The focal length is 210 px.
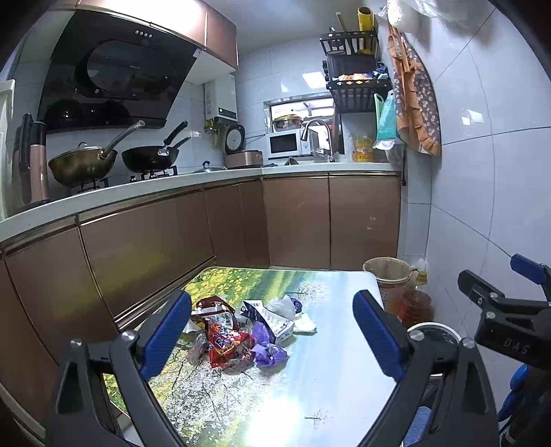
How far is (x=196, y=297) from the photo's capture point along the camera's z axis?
56.4 centimetres

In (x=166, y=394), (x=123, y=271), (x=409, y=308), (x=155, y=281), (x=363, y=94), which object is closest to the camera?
(x=166, y=394)

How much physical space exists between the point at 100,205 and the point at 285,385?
0.617 m

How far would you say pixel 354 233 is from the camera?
126.8cm

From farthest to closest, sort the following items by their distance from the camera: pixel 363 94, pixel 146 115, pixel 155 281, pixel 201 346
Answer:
1. pixel 363 94
2. pixel 146 115
3. pixel 155 281
4. pixel 201 346

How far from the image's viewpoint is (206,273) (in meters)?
0.708

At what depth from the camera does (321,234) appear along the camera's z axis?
1353 mm

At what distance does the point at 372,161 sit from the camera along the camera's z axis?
1.499 m

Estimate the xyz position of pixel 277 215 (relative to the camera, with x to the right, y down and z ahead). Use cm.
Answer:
(3.0, -10.9, 143.4)

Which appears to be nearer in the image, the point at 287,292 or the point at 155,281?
the point at 287,292

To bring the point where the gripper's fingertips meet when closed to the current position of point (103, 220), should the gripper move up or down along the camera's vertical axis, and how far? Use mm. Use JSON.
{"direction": "up", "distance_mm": 66}

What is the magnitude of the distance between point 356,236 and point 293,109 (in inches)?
53.73

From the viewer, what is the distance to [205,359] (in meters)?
0.339

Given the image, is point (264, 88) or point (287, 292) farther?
point (264, 88)

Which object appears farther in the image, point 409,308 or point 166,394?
point 409,308

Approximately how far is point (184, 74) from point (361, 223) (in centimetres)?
144.8

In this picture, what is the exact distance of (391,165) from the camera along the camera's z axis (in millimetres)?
1050

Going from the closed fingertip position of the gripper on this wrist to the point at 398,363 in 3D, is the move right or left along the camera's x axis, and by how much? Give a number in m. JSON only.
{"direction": "right", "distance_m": 0.048}

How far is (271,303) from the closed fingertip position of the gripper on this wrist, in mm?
321

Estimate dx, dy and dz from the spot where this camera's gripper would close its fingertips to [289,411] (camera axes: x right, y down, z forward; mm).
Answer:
(25, 230, 97)

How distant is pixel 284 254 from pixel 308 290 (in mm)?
942

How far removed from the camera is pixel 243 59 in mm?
1652

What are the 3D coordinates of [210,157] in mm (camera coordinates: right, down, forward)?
(-538, -645, 1703)

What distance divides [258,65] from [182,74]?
3.515 feet

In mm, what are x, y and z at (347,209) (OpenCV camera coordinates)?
(457, -133, 1243)

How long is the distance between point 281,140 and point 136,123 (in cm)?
146.6

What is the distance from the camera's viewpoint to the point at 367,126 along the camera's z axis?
1.480 m
